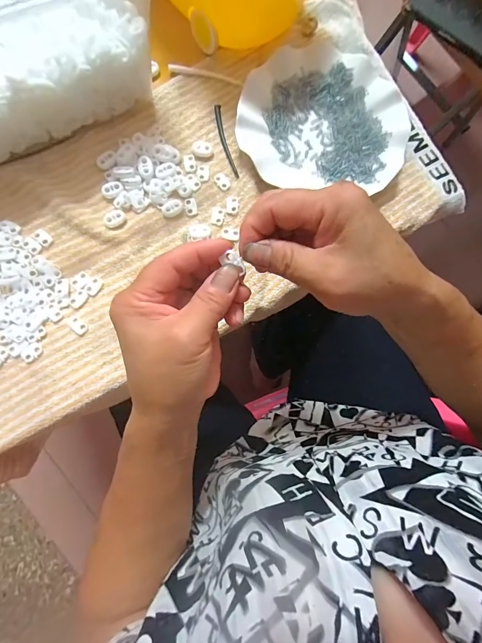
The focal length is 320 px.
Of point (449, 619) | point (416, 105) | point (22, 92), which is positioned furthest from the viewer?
point (416, 105)

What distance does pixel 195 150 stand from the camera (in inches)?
13.86

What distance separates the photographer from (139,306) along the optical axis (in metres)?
0.194

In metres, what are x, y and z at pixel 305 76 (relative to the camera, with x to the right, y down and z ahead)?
(0.073, -0.277, 0.367)

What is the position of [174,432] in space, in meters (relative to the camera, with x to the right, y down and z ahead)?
(-0.043, 0.072, 0.212)

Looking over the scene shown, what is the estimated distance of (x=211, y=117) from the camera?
1.198ft

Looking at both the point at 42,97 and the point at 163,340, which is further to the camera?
the point at 42,97

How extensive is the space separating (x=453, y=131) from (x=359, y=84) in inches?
30.68

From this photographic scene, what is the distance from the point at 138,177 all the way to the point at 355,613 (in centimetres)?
38.4

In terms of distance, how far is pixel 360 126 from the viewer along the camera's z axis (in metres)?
0.368

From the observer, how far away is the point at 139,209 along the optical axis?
1.108ft

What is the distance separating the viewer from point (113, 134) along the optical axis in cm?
34.7

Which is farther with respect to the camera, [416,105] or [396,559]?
[416,105]

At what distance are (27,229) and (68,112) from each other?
11.9cm

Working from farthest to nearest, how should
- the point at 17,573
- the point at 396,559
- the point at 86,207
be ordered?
the point at 17,573, the point at 86,207, the point at 396,559

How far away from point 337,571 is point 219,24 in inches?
19.66

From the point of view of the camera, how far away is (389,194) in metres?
0.373

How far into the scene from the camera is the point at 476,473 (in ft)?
0.715

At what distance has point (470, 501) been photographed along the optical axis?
18.8 cm

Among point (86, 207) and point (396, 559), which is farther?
point (86, 207)

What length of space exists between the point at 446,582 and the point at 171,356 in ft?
0.590

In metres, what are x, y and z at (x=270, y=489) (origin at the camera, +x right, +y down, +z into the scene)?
(0.022, 0.127, 0.245)

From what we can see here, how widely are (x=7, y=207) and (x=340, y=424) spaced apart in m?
0.413
